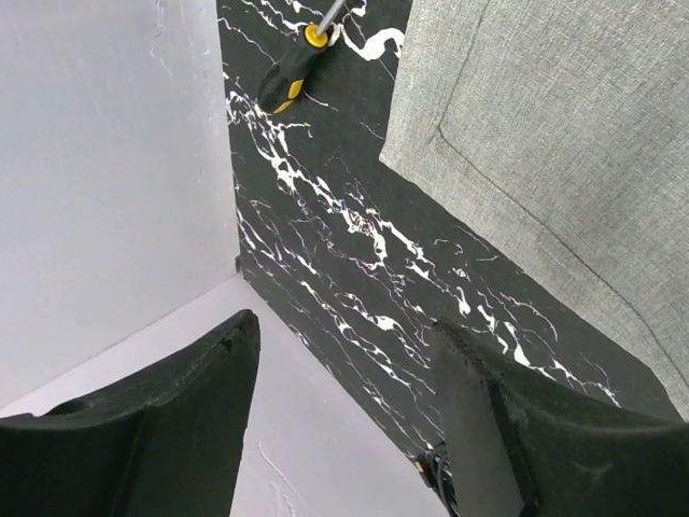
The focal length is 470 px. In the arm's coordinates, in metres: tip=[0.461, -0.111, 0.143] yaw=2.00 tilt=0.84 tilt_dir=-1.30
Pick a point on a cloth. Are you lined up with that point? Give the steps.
Cloth: pixel (601, 129)
Going straight down, the gripper lands at: (551, 171)
Gap right in the picture ≈ 0.013 m
Gap up in the picture ≈ 0.026 m
Picture right, in the arm's axes = (cos(yaw), sin(yaw)) = (cos(2.00), sin(2.00)) = (-0.416, 0.909)
Picture up, in the arm's axes = (-sin(yaw), cos(yaw)) = (-0.909, -0.416)
Move = gap right * picture right + gap up * picture up = 0.013 * (-0.416, 0.909) + 0.026 * (-0.909, -0.416) = (-0.029, 0.001) m
Target = tip + move = (0.461, -0.111) + (-0.029, 0.001) = (0.432, -0.110) m
Distance to move = sqrt((-0.029)^2 + 0.001^2) = 0.029 m
Lined up (within 0.02 m)? 0.029 >= 0.02, so no
